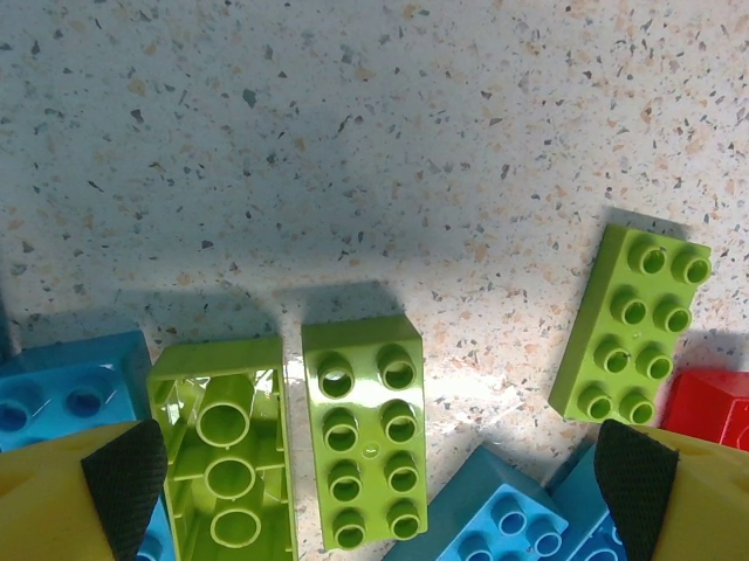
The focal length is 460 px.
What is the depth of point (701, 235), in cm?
14.9
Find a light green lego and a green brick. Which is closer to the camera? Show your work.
Light green lego: pixel (217, 396), depth ≈ 11.4 cm
Green brick: pixel (646, 277), depth ≈ 13.8 cm
Comparison: 11.4 < 13.8
Closer to the camera: light green lego
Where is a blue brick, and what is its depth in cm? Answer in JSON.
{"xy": [61, 390], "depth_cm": 10.8}
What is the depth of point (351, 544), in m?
0.129
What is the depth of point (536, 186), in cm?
13.5
